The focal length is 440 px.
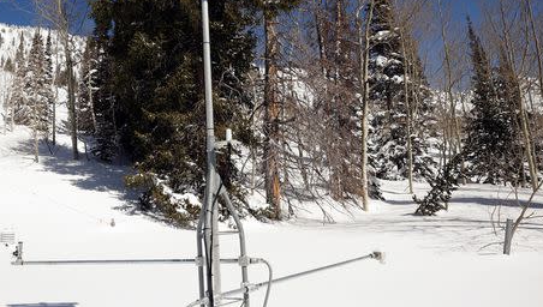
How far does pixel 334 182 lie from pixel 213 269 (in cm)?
1125

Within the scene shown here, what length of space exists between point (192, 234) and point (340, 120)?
6007 mm

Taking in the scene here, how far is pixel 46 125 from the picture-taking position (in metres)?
25.6

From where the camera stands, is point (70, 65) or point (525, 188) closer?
point (70, 65)

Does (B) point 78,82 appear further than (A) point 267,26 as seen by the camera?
Yes

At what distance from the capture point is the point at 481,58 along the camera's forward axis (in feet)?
106

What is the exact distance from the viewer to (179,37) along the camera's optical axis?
10728mm

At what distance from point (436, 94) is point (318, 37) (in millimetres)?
16702

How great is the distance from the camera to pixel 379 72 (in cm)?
2641

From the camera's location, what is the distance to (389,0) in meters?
18.9

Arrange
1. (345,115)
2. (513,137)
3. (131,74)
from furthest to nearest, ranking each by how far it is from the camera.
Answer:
1. (513,137)
2. (345,115)
3. (131,74)

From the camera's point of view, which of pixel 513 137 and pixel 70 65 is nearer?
pixel 70 65

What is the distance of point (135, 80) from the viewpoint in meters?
11.1

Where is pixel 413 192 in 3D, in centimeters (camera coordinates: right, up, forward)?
(682, -184, 2350)

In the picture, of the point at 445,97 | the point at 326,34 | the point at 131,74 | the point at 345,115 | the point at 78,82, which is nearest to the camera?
the point at 131,74

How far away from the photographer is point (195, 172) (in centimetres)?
1102

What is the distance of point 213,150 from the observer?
2.82 m

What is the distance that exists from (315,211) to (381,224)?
3.18 metres

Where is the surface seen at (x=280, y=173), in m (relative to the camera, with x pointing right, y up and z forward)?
(0.23, -0.62, 14.58)

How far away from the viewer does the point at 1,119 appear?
60767 mm

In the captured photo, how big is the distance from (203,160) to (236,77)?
2548 millimetres

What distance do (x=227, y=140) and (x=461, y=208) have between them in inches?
573

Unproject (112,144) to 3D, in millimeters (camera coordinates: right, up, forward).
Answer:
(-6582, 353, 17387)
